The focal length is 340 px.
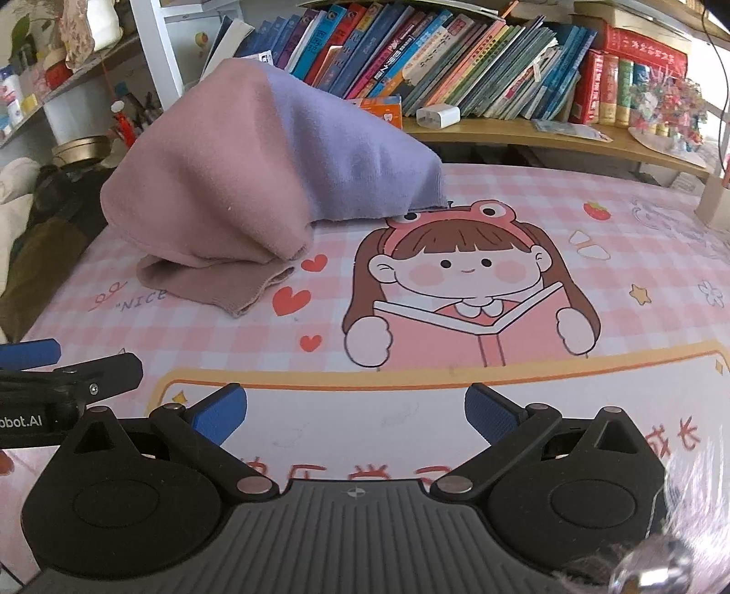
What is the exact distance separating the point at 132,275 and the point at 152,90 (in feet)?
1.976

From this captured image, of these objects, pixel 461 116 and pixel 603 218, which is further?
pixel 461 116

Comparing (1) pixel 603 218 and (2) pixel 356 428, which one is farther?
(1) pixel 603 218

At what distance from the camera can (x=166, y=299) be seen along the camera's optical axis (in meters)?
0.308

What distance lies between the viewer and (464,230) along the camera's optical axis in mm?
315

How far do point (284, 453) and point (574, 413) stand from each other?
185 mm

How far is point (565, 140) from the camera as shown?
14.96 inches

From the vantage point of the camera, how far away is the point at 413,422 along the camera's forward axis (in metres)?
0.194

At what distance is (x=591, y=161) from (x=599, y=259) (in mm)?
351

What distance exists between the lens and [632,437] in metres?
0.060

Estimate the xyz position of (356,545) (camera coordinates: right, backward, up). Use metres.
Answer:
(0.001, -0.042, -0.036)

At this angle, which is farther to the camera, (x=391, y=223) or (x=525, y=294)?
(x=391, y=223)

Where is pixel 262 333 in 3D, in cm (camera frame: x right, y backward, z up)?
(-7.1, -26.0, -2.3)

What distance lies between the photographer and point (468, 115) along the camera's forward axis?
1.467 feet

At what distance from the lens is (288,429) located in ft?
0.663

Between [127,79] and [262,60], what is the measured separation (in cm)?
56.4

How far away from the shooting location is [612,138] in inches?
14.97

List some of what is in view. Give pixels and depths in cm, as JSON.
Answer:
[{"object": "cartoon girl", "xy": [470, 292], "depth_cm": 26.0}]
